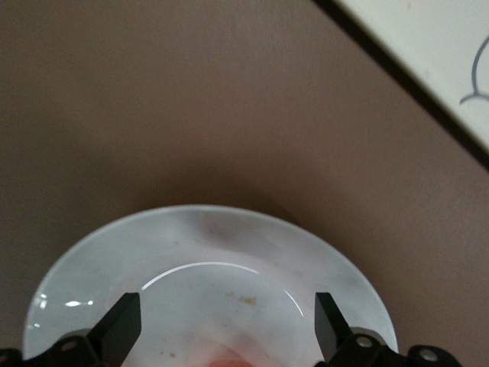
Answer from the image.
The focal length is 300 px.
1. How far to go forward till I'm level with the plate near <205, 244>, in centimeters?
1.4 centimeters forward.
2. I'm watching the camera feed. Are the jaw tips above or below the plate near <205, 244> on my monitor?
In the photo, the jaw tips are below the plate near <205, 244>.
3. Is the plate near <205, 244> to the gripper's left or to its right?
I'm going with left.
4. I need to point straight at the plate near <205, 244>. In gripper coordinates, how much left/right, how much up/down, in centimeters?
Go 1.4 centimeters left and 2.7 centimeters up.
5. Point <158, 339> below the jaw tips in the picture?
Yes.
